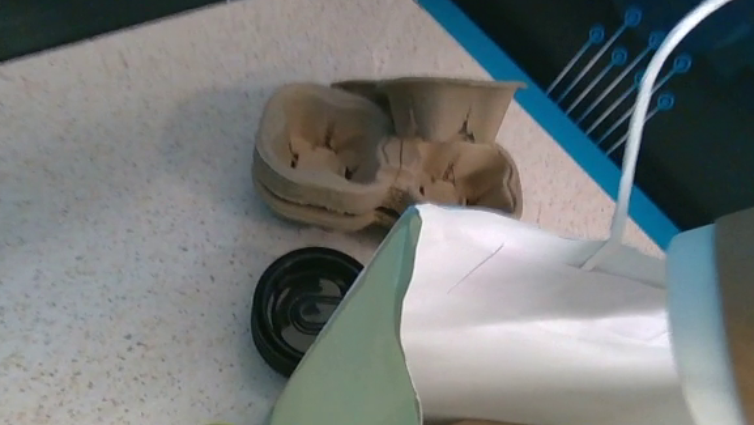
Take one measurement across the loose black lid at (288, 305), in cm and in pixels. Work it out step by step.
True size ≈ 8.6 cm
Endpoints: (257, 351), (328, 249)
Size in pixels = √((328 − 257)² + (351 − 249)²) = 124 px
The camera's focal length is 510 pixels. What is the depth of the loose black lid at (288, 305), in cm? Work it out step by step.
Depth = focal length × true size ÷ size in pixels = 510 × 8.6 ÷ 124 = 35.4 cm
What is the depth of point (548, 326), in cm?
21.4
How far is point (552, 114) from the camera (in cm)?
64.4
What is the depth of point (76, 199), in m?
0.381
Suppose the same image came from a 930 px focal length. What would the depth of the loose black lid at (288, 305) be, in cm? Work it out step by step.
Depth = focal length × true size ÷ size in pixels = 930 × 8.6 ÷ 124 = 64.5 cm
